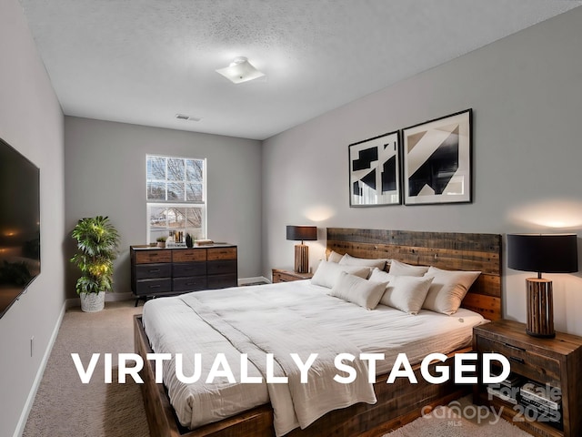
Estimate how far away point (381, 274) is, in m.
3.44
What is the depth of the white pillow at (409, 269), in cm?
345.3
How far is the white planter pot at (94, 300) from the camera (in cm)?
482.4
